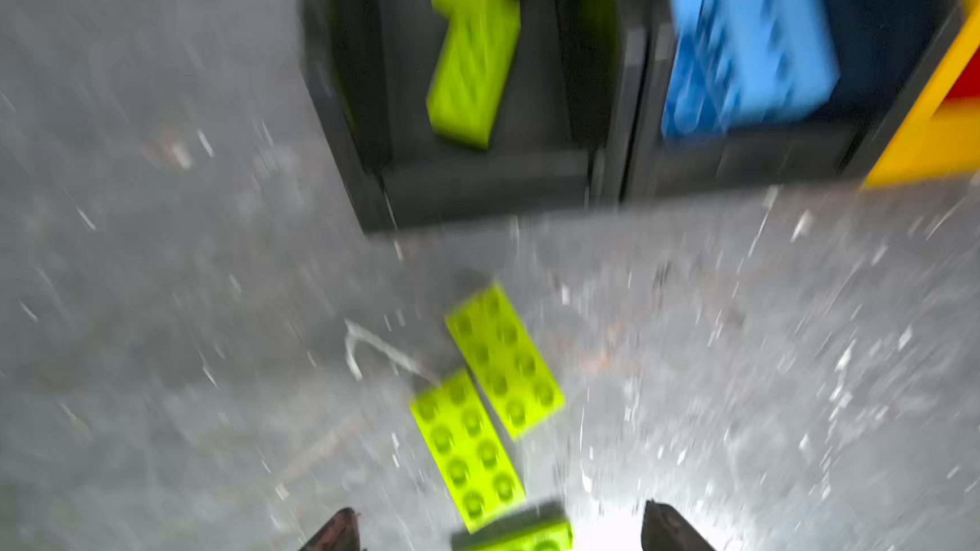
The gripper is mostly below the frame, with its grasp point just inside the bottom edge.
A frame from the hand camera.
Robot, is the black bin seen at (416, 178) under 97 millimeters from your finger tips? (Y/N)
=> N
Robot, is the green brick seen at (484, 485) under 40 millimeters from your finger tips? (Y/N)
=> N
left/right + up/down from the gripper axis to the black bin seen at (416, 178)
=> left: 36 millimeters; up: 64 millimeters
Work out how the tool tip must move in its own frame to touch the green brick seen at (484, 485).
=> left: 8 millimeters; down: 61 millimeters; forward: 69 millimeters
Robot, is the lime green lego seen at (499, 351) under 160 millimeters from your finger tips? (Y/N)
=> Y
